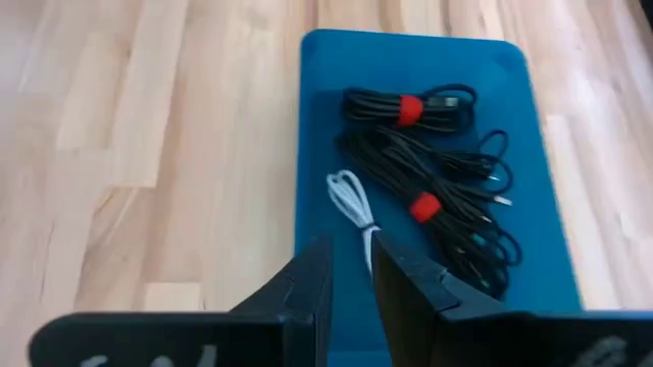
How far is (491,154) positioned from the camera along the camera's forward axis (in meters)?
0.288

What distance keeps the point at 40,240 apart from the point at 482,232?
13.85 inches

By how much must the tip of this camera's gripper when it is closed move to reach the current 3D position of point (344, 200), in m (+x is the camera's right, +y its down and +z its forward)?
(0.006, -0.006, 0.164)

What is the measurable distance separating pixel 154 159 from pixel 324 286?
0.265 metres

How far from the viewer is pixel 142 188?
27.9 centimetres

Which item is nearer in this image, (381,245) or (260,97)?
(381,245)

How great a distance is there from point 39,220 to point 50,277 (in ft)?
0.160

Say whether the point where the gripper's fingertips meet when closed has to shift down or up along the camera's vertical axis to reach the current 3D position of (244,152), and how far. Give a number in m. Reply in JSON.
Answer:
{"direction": "up", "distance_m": 0.048}

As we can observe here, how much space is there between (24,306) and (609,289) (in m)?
0.470

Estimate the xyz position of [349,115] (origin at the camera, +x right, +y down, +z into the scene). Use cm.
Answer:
(2.2, -6.2, 29.2)

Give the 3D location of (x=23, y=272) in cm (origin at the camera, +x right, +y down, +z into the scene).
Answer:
(-23.0, 6.7, 25.1)

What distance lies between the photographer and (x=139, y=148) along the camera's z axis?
0.953 feet

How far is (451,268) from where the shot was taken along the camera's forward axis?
10.28 inches

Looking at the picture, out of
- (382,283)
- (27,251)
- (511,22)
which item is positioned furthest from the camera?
(511,22)

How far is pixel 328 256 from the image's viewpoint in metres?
0.084

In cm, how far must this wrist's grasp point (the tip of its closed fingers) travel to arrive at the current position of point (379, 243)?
1.1

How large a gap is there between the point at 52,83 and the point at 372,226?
0.323 meters

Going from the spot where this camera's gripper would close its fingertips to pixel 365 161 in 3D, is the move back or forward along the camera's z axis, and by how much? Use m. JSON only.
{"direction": "forward", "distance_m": 0.170}

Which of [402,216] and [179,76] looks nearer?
[402,216]

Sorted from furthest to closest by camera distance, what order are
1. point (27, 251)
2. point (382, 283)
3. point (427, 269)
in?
point (27, 251) → point (382, 283) → point (427, 269)

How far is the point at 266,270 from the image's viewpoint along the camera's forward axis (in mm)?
265

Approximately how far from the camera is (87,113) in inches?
11.72

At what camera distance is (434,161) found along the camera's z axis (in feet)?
0.926

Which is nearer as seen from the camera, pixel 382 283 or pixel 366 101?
pixel 382 283

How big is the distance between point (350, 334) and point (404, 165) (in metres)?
0.140

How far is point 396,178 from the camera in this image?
0.898 feet

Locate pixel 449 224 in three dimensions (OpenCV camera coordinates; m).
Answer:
(0.099, 0.031, 0.261)
